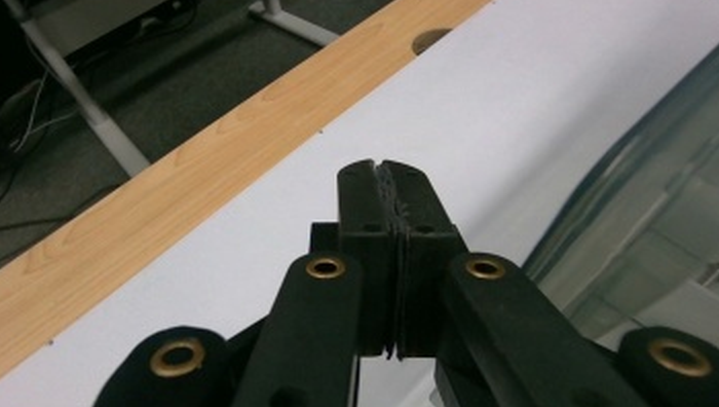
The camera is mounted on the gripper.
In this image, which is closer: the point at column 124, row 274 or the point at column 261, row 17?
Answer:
the point at column 124, row 274
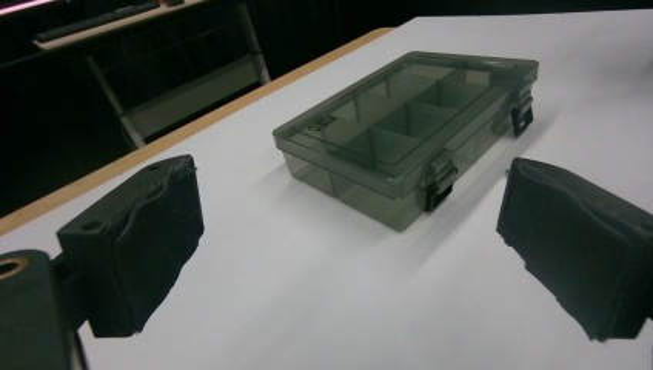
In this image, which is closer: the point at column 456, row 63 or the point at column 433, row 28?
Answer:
the point at column 456, row 63
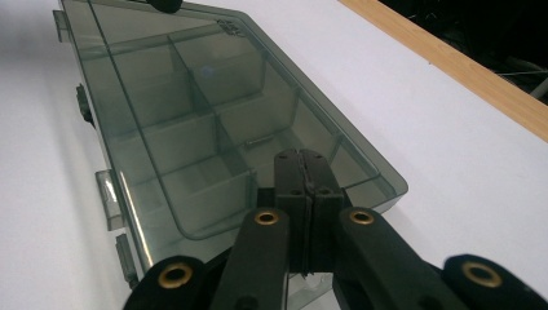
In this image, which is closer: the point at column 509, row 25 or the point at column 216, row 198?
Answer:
the point at column 216, row 198
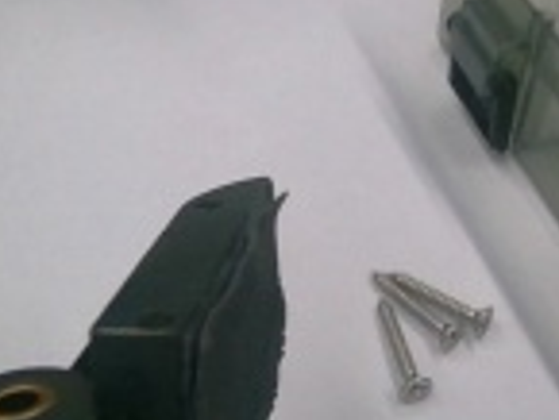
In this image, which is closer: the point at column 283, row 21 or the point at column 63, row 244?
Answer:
the point at column 63, row 244
